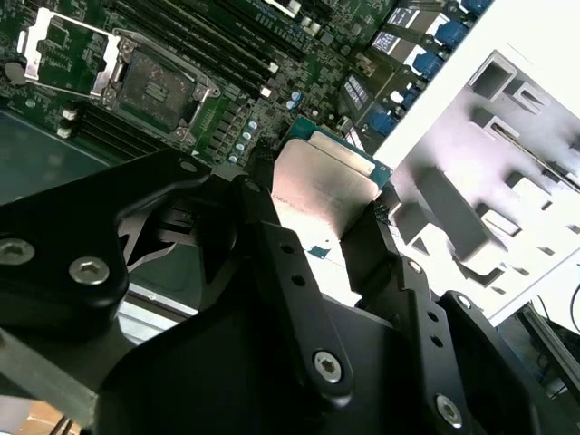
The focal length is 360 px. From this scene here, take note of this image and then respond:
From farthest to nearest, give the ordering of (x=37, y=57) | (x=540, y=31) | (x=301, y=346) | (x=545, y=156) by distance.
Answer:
(x=545, y=156) → (x=540, y=31) → (x=37, y=57) → (x=301, y=346)

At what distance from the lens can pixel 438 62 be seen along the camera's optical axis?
202 mm

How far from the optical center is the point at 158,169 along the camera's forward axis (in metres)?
0.10

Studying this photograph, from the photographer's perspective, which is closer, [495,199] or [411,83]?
[411,83]

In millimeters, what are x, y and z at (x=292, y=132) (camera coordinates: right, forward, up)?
(1, 135, 31)

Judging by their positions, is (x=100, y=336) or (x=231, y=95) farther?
(x=231, y=95)

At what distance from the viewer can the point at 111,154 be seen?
1.199 ft

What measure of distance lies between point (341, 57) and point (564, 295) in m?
1.62

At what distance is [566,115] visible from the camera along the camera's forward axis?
357mm

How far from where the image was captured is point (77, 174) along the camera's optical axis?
0.34m

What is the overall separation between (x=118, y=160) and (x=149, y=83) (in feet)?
0.30

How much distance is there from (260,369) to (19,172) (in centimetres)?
33.6

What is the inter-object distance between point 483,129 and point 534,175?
10.5 cm

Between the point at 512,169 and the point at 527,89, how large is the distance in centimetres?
9.5

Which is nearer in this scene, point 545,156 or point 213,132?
point 213,132

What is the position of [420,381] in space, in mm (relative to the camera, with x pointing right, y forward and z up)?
(26, 70, -33)

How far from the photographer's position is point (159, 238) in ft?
0.34

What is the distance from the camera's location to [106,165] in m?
0.36

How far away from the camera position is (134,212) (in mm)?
83

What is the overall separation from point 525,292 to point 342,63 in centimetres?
40.6

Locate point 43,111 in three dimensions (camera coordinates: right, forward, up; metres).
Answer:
(-0.236, 0.344, 0.101)

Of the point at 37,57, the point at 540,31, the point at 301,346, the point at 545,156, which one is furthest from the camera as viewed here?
the point at 545,156

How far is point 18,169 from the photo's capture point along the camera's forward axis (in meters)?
0.31
